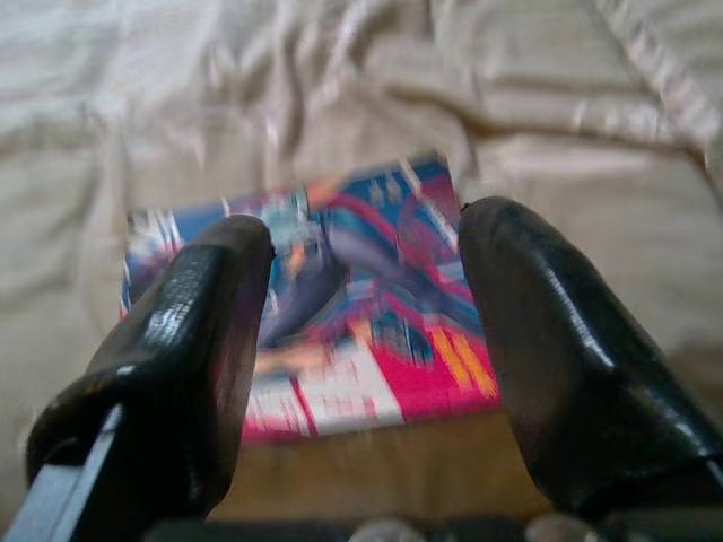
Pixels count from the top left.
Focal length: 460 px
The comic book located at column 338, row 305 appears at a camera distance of 24.4 cm.
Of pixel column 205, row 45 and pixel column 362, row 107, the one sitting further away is pixel column 205, row 45.
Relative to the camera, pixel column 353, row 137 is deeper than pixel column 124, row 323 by 24.5 cm.
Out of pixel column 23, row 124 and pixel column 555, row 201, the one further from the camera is pixel column 23, row 124.
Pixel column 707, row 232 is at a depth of 23.8 cm.
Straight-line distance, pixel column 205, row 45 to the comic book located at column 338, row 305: 26.1 cm.
